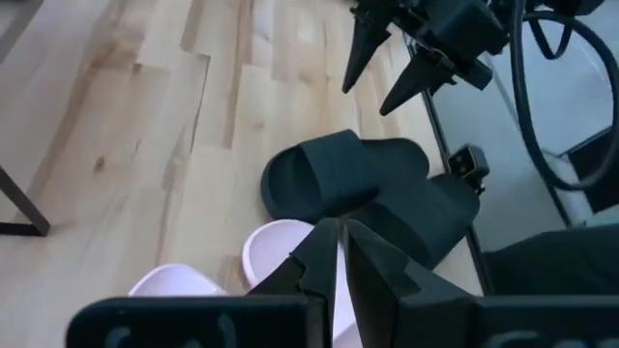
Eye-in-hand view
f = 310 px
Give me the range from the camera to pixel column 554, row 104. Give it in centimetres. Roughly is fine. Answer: I'd estimate 264 cm.
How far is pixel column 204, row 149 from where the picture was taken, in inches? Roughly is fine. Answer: It's roughly 14 in from the lens.
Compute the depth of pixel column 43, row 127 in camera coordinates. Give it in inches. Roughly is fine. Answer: About 12 in from the camera.
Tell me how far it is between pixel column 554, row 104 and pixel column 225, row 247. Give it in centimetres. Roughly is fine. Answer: They're about 324 cm apart.
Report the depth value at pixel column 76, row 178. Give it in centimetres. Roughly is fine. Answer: About 30 cm from the camera.
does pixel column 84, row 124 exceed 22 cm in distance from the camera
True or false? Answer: true
